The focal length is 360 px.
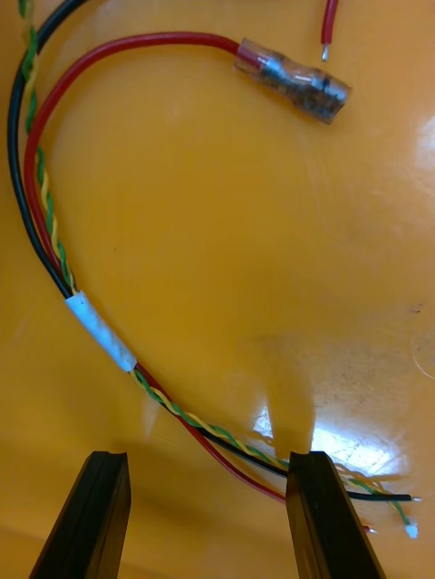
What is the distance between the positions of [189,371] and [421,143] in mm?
77

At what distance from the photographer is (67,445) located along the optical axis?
4.30 inches

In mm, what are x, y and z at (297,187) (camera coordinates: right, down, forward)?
(19, -22, 78)

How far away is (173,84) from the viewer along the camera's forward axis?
0.07m

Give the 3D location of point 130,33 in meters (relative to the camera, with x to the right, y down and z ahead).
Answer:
(-0.015, -0.049, 0.068)

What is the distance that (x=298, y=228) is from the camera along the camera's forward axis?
3.22 inches

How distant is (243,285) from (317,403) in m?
0.04

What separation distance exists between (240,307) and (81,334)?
0.04 meters

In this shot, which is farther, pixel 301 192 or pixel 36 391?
pixel 36 391

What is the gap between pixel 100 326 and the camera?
9.1 cm

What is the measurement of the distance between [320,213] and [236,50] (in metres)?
0.04

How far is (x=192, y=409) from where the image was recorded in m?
0.10

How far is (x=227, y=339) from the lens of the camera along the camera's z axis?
0.307 feet

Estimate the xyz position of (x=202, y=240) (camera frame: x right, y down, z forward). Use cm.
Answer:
(-0.2, -1.1, 8.3)

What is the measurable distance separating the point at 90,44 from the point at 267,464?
0.380 ft

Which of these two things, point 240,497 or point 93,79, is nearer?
point 93,79

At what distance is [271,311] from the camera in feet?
0.29

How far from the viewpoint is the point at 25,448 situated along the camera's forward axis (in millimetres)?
110

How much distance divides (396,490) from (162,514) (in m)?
0.08

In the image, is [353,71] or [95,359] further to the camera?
[95,359]

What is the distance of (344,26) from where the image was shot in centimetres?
6.7
